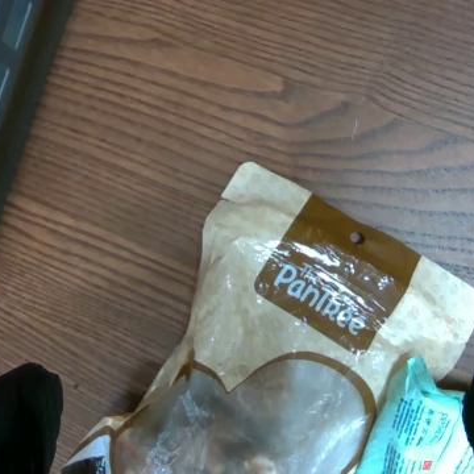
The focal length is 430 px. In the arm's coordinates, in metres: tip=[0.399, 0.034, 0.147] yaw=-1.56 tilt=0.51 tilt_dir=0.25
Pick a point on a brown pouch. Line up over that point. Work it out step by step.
Brown pouch: pixel (323, 303)
Going straight down, the gripper lands at: (288, 313)
Gap right in the image ≈ 0.018 m
Gap up in the image ≈ 0.005 m
Image right, in the arm's axes = (cos(yaw), sin(yaw)) = (cos(-1.56), sin(-1.56)) = (0.011, -1.000)
Image up, in the arm's axes = (-sin(yaw), cos(yaw)) = (1.000, 0.011)
Move = gap right × image right + gap up × image up = 0.018 × (0.011, -1.000) + 0.005 × (1.000, 0.011) = (0.005, -0.018) m
Target = tip + move = (0.399, 0.034) + (0.005, -0.018) = (0.404, 0.016) m
Distance to move = √(0.005² + (-0.018)²) = 0.019 m
Lined up to begin with (within 0.02 m)? 0.019 < 0.02, so yes
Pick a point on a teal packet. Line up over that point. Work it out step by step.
Teal packet: pixel (419, 443)
Going straight down, the gripper lands at: (288, 313)
Gap right in the image ≈ 0.063 m
Gap up in the image ≈ -0.060 m
Image right, in the arm's axes = (cos(yaw), sin(yaw)) = (cos(-1.56), sin(-1.56)) = (0.011, -1.000)
Image up, in the arm's axes = (-sin(yaw), cos(yaw)) = (1.000, 0.011)
Move = gap right × image right + gap up × image up = 0.063 × (0.011, -1.000) + (-0.060) × (1.000, 0.011) = (-0.059, -0.064) m
Target = tip + move = (0.399, 0.034) + (-0.059, -0.064) = (0.340, -0.030) m
Distance to move = √((-0.059)² + (-0.064)²) = 0.087 m
Lined up to begin with (within 0.02 m)? 0.087 ≥ 0.02, so no
